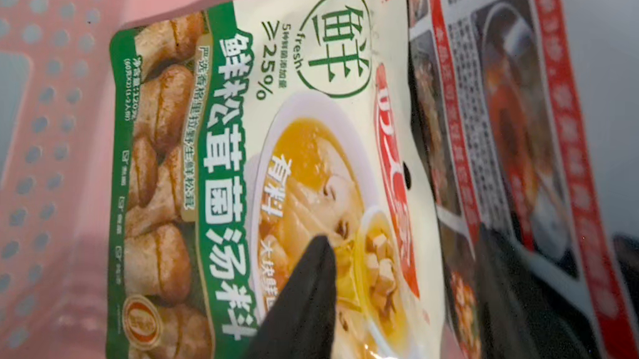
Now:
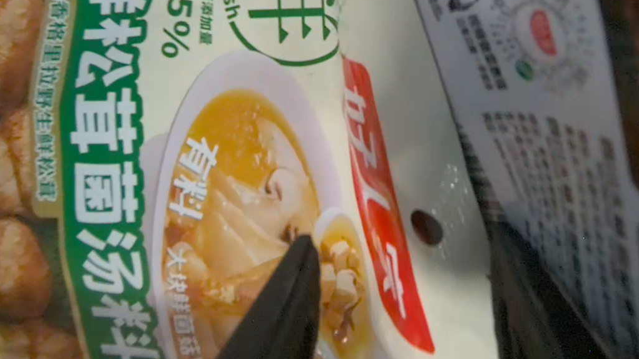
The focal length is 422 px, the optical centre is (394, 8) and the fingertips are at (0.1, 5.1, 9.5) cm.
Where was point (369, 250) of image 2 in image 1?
[395, 230]
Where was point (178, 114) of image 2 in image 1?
[266, 139]
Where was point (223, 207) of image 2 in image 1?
[295, 206]
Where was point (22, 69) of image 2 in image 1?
[179, 119]
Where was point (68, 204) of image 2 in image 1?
[201, 210]
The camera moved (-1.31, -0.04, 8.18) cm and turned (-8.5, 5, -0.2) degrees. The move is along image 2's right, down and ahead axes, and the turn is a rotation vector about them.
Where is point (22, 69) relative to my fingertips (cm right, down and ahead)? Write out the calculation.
Same point in image 1: (179, 119)
Lens distortion: small
With the camera's turn undone = (179, 119) rotated by (8.5, -5, 0.2) degrees = (137, 57)
Shift in x = 137 - 22 = 115 px
Pixels from centre = 137 - 394 = -257 px
Depth = (focal length * move right - pixels from centre * move ahead) / shift = (422 * (-1.31) - (-257) * 8.18) / 115 = (-552.82 - (-2102.26)) / 115 = 1549.44 / 115 = 13.5 cm
Right of the camera ~ -11.9 cm
Down from the camera ~ 1.8 cm
Offset = (right, down, depth) - fingertips = (-11.9, 1.8, 13.5) - (0.1, 5.1, 9.5) = (-12.0, -3.3, 4.0) cm
Between the fingers? no
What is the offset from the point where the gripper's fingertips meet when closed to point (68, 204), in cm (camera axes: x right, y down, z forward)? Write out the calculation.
Same point in image 1: (201, 210)
Lens distortion: small
With the camera's turn undone = (201, 210) rotated by (8.5, -5, 0.2) degrees = (167, 144)
Shift in x = 167 - 68 = 99 px
Pixels from centre = 167 - 394 = -227 px
Depth = (focal length * move right - pixels from centre * move ahead) / shift = (422 * (-1.31) - (-227) * 8.18) / 99 = (-552.82 - (-1856.86)) / 99 = 1304.04 / 99 = 13.2 cm
Right of the camera ~ -10.3 cm
Down from the camera ~ 5.7 cm
Offset = (right, down, depth) - fingertips = (-10.3, 5.7, 13.2) - (0.1, 5.1, 9.5) = (-10.4, 0.6, 3.7) cm
Between the fingers? no
